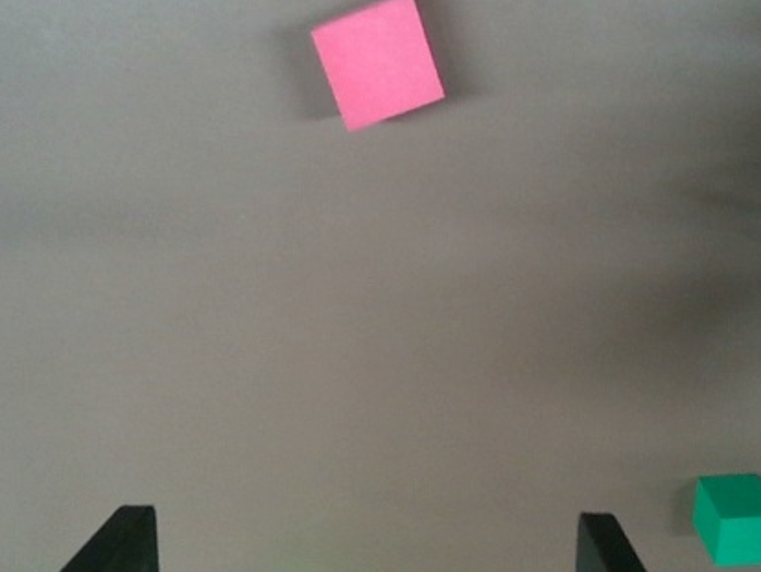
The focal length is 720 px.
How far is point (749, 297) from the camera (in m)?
0.524
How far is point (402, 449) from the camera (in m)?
0.574
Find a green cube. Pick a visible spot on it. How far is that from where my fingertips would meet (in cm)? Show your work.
Where the fingertips would meet: at (368, 551), depth ≈ 16.4 cm
Green cube: at (736, 513), depth ≈ 55.1 cm
Forward = object depth - fingertip depth = 55.1 - 16.4 = 38.7 cm
Right of the fingertips ≈ 26.1 cm
Down from the fingertips ≈ 11.8 cm
Total distance = √(forward² + right² + down²) = √(38.7² + 26.1² + 11.8²) = 48.1 cm
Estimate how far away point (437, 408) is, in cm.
55.9
